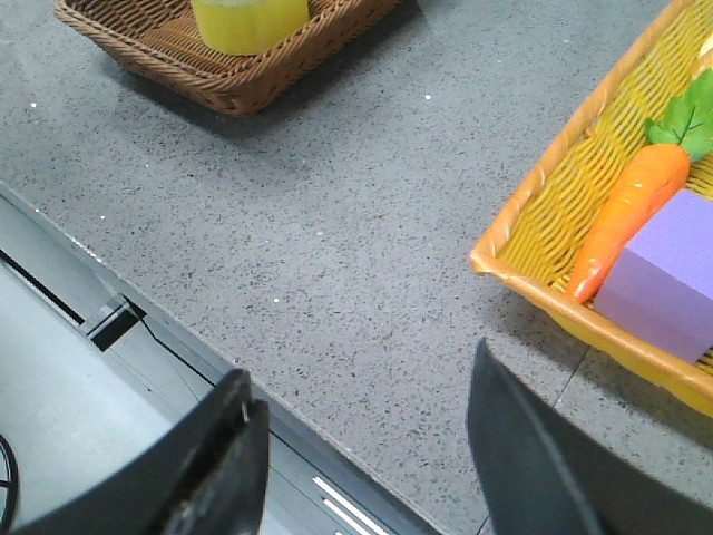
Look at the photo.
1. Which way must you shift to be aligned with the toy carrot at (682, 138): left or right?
Right.
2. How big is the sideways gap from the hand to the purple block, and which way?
15.3 centimeters right.
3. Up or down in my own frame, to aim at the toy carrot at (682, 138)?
Up.
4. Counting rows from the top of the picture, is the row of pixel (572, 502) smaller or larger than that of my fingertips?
Larger.
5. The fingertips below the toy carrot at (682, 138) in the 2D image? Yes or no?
Yes.
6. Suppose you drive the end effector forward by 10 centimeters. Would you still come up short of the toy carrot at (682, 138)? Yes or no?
Yes.
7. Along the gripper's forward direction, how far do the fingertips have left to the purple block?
16.4 centimeters.
